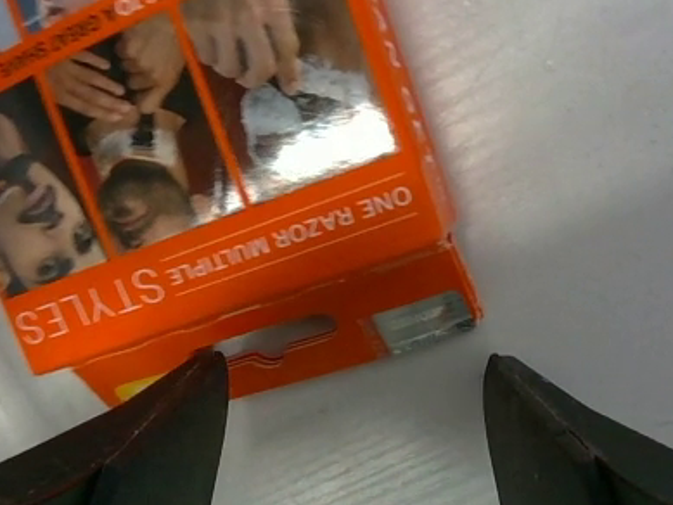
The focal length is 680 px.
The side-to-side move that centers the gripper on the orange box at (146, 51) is 3.6 cm left.
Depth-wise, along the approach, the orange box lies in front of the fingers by 3.1 cm.
